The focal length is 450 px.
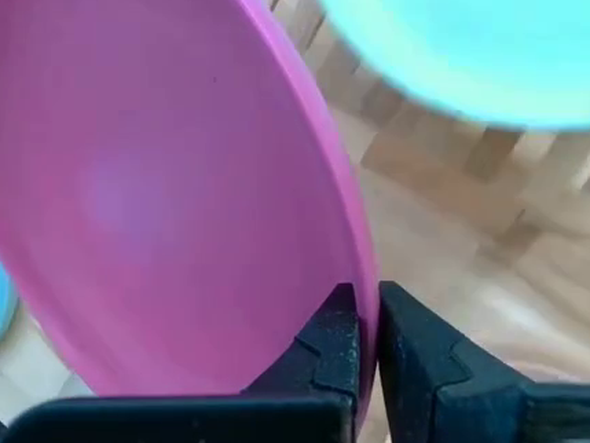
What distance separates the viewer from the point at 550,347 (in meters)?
0.33

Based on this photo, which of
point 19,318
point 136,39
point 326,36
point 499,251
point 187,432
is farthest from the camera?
point 19,318

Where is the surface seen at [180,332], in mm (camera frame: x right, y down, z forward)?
(-44, 43, 176)

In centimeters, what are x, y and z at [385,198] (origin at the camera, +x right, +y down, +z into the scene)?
(7.7, -1.9, 37.3)

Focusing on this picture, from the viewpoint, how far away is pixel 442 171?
1.172ft

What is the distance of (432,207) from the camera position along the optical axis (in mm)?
360

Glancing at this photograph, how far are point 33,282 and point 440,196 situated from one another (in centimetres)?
28.5

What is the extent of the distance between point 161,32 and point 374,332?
0.10 meters

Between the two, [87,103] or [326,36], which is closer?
[87,103]

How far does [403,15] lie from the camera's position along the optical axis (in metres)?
0.19

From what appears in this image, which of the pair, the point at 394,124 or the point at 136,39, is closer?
the point at 136,39

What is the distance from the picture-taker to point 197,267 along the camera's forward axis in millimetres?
159

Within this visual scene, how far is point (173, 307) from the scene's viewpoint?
0.572 ft

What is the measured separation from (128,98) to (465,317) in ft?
1.00

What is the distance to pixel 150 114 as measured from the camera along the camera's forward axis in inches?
5.68

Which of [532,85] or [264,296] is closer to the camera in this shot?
[264,296]

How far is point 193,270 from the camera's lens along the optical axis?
16.1 cm

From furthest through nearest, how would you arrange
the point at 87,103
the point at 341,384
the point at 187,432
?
the point at 87,103
the point at 341,384
the point at 187,432

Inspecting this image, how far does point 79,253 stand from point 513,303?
305mm

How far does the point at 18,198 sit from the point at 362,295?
16.8 cm

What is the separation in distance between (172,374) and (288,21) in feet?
1.08

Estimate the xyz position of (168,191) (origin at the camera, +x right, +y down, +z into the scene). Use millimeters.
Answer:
(-43, -10, 155)

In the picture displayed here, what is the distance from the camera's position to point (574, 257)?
0.32 meters
